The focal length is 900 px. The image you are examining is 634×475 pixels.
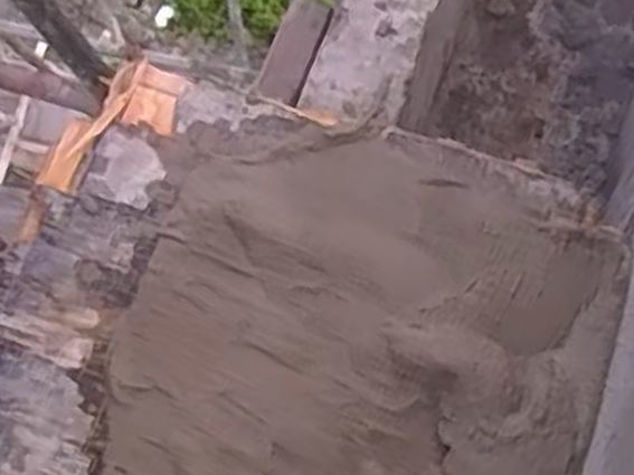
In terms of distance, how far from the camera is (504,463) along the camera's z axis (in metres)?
0.674

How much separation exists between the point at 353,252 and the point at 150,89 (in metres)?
0.228

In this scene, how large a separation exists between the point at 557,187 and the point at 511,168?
43 millimetres

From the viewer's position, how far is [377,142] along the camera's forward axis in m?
0.782

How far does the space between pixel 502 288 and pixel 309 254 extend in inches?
6.44

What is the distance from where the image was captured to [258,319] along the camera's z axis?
2.399 ft

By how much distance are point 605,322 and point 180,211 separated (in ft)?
1.187

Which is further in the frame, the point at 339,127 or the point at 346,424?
the point at 339,127

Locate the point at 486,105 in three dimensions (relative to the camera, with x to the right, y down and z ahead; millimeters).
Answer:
(212, -161, 1131)

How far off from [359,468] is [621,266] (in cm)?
27.7

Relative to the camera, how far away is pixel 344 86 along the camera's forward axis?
80.9 cm

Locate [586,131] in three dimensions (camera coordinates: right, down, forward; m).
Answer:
(0.331, -0.128, 1.109)

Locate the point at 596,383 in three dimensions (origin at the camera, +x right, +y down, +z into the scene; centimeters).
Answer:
(22.2, 11.6, 69.4)

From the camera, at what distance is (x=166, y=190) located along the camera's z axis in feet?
2.513

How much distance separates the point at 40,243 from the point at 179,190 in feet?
0.396

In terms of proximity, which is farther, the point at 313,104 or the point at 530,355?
the point at 313,104

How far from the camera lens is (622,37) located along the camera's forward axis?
3.734 ft

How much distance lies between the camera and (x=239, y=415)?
0.706 metres

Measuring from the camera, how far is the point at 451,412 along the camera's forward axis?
0.697m

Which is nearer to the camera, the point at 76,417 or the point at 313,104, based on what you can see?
the point at 76,417

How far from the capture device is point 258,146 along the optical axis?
0.779m
